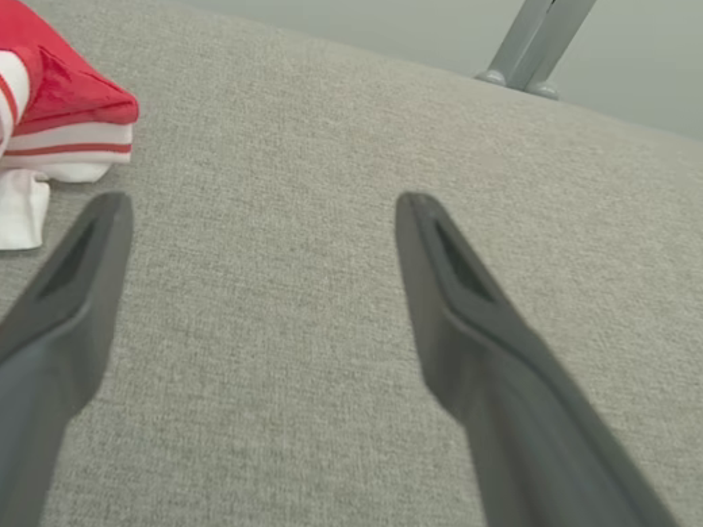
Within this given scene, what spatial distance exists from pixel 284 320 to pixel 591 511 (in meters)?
0.17

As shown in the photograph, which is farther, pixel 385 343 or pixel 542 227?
pixel 542 227

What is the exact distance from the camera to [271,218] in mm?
265

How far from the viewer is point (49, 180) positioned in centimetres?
23.5

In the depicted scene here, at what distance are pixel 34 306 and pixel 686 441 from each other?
0.816 ft

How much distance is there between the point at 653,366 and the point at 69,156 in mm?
238

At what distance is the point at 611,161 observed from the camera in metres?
0.41

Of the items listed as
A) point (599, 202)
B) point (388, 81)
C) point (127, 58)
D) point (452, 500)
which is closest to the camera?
point (452, 500)

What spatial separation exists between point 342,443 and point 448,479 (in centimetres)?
3.4

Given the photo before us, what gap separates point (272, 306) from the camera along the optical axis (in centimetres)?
23.6

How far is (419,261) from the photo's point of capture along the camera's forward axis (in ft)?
0.32

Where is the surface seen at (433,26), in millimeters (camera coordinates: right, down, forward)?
(92, -266, 744)

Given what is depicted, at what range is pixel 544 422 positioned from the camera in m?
0.07

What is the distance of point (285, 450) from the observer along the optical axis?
20.3 centimetres

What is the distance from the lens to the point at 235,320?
8.90 inches

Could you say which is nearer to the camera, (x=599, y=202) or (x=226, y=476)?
(x=226, y=476)

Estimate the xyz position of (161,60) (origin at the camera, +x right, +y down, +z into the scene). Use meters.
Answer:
(-0.097, -0.105, 0.325)

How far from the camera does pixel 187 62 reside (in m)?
0.33

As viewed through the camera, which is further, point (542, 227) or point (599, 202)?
point (599, 202)

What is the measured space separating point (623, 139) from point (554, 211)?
0.15 meters

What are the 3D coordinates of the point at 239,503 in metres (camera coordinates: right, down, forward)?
(-0.031, 0.066, 0.188)

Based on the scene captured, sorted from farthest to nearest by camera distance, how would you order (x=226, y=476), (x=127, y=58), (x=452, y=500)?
(x=127, y=58) > (x=452, y=500) > (x=226, y=476)

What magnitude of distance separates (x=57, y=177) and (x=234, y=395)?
0.337 ft
